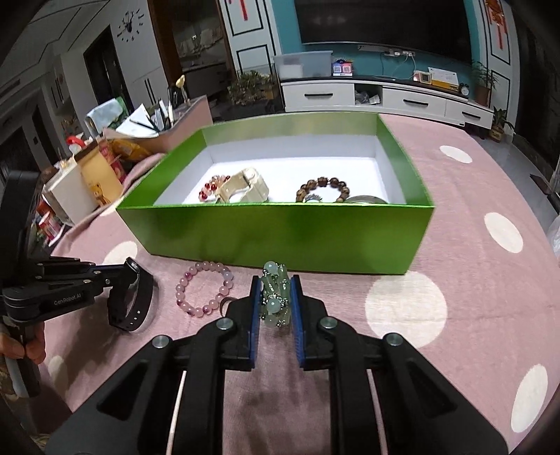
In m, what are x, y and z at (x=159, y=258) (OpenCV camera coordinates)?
(-0.136, 0.036, 0.221)

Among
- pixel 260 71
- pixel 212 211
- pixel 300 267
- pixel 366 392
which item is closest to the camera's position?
pixel 366 392

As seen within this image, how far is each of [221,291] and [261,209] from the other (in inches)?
3.31

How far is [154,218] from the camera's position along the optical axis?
17.0 centimetres

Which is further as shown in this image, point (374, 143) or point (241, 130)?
point (241, 130)

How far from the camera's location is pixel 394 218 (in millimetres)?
117

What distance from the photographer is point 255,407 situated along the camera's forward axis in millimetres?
106

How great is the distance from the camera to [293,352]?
0.13 meters

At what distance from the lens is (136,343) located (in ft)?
0.48

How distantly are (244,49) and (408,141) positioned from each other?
2.06m

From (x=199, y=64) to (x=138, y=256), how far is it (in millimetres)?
4319

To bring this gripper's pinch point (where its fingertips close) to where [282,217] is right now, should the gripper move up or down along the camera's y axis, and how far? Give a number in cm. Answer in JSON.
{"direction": "up", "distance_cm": 4.3}

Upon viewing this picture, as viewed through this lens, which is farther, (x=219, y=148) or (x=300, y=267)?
(x=219, y=148)

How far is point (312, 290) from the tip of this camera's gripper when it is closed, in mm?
48

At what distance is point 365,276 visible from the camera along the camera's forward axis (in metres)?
0.17

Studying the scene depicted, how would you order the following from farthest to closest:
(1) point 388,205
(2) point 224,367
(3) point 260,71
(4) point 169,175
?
(3) point 260,71, (4) point 169,175, (1) point 388,205, (2) point 224,367

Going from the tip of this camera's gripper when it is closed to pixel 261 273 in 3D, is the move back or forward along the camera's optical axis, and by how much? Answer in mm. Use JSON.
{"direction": "forward", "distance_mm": 55}

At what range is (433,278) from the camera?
5.77 inches

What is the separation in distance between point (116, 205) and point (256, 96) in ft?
6.00

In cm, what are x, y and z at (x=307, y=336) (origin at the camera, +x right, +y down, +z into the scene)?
(1.1, 3.8, 6.8)

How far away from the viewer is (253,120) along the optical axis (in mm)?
289

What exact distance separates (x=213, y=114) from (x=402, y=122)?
292.4 centimetres

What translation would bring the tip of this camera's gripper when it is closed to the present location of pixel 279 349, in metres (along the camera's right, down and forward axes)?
(0.001, 0.050, 0.006)

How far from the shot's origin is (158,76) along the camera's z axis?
1.86 metres

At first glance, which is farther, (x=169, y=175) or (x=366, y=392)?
(x=169, y=175)

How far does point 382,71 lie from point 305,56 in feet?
2.47

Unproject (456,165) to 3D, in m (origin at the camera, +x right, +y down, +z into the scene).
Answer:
(0.303, -0.105, 0.257)
